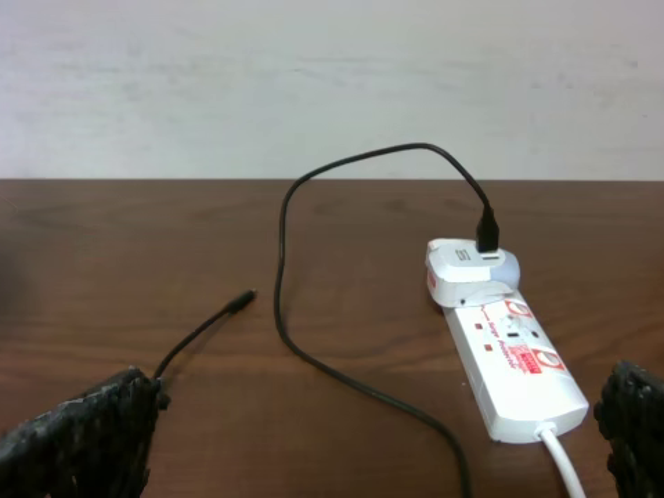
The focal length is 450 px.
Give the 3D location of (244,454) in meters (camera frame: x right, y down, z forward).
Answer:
(-0.052, 0.122, 0.272)

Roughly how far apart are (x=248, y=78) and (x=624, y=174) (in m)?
0.524

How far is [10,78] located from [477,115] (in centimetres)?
56.1

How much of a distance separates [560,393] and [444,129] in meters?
0.391

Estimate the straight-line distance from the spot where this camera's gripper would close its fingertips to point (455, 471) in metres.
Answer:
0.193

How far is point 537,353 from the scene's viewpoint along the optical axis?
29.1 cm

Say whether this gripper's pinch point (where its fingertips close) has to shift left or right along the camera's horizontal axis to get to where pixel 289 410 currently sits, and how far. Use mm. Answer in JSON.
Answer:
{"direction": "left", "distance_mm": 34}

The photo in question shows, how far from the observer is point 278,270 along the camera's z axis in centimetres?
42.0

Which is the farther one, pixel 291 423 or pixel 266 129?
pixel 266 129

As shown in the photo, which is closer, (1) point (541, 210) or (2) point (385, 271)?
(2) point (385, 271)

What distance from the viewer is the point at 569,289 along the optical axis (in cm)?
38.9

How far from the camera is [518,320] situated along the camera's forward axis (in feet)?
1.051

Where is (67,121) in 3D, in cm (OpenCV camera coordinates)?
(-32.3, -15.7, 57.3)

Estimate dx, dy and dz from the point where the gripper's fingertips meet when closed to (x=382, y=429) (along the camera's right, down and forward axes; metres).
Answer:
(0.025, 0.079, 0.184)

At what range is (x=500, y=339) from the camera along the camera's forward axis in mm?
306

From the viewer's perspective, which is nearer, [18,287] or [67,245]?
[18,287]

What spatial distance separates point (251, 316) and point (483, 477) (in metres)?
0.214

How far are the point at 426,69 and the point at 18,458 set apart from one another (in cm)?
55.2

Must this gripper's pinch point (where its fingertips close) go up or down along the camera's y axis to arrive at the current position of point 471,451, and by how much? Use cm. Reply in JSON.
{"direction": "down", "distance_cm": 8.6}

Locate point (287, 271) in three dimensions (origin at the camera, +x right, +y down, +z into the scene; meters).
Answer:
(-0.041, 0.022, 0.431)

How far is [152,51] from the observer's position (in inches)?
20.83

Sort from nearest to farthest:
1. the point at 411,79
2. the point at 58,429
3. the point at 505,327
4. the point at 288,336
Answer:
1. the point at 58,429
2. the point at 505,327
3. the point at 288,336
4. the point at 411,79

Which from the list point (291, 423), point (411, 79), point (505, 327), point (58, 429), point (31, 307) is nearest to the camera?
point (58, 429)

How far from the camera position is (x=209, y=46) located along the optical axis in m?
0.525

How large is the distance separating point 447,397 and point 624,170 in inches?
19.50

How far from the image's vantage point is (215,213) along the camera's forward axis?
1.764 ft

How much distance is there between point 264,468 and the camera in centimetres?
26.3
